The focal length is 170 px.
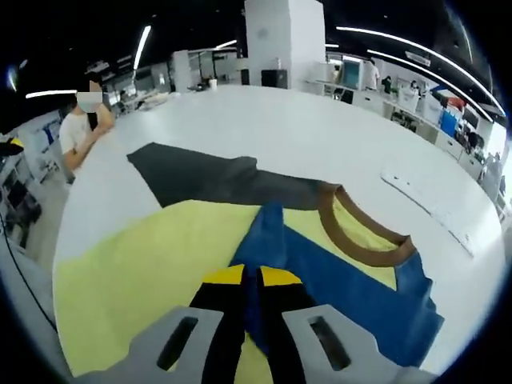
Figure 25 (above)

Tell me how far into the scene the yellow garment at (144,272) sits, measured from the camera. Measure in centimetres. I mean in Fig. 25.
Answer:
Around 13.4 cm.
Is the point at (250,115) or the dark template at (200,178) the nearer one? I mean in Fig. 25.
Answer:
The dark template at (200,178).
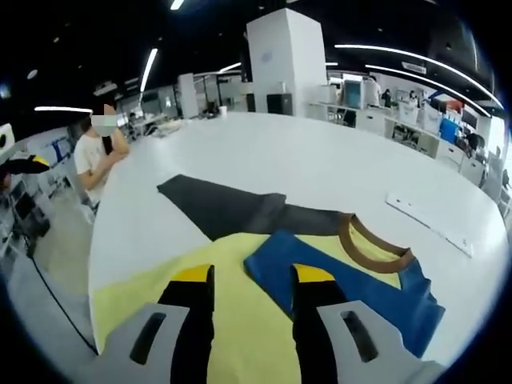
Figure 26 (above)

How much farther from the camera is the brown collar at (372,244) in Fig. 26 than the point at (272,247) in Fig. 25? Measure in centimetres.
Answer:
5.8 cm.
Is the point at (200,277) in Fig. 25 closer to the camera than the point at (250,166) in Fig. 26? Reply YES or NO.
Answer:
YES.
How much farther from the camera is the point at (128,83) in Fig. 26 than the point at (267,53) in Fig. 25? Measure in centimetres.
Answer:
169.2 cm.
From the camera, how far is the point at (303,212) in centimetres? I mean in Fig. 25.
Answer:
Around 19.1 cm.
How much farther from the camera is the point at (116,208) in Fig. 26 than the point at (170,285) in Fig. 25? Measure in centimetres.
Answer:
22.7 cm.
